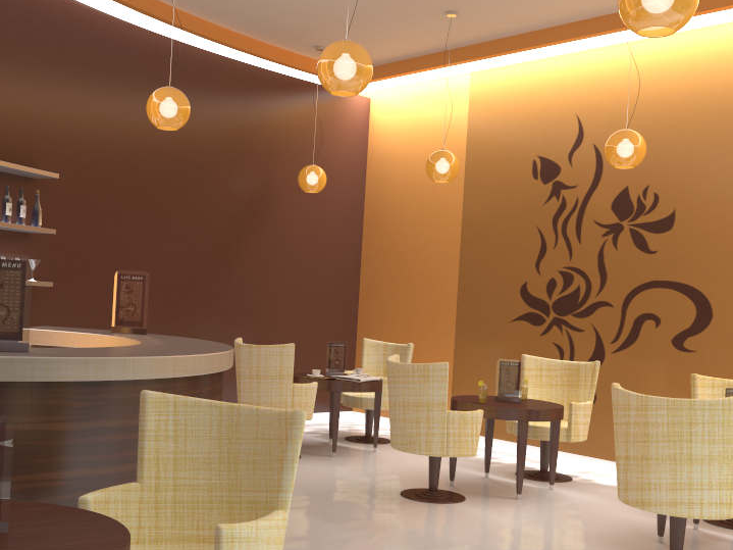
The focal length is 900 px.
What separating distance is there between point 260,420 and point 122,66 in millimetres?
5690

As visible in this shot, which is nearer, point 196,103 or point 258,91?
point 196,103

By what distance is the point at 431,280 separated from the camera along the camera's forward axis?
9866 millimetres

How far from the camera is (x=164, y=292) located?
8.66m

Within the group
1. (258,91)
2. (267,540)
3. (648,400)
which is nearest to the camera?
(267,540)

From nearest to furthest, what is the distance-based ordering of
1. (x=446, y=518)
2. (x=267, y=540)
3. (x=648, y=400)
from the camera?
(x=267, y=540)
(x=648, y=400)
(x=446, y=518)

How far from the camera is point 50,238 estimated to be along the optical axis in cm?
746

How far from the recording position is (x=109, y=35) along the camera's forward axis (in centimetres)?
801

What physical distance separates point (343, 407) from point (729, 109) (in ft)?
17.3

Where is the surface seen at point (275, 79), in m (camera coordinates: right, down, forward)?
(-0.97, -2.09, 9.74)

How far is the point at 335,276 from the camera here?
1042cm

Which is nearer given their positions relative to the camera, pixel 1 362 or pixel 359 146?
pixel 1 362

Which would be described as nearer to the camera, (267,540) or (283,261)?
(267,540)

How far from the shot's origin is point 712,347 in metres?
7.56

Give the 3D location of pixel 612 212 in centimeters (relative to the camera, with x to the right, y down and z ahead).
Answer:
(223, -56, 832)

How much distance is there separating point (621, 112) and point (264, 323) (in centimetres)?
417

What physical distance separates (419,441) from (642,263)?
9.76 ft

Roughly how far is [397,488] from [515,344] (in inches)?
105

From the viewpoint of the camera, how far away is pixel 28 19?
7160 millimetres

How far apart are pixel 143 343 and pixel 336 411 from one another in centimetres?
334

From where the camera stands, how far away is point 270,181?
9.71m

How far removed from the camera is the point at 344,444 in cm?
877

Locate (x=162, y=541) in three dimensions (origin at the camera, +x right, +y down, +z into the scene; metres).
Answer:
(-0.76, 1.00, 3.33)
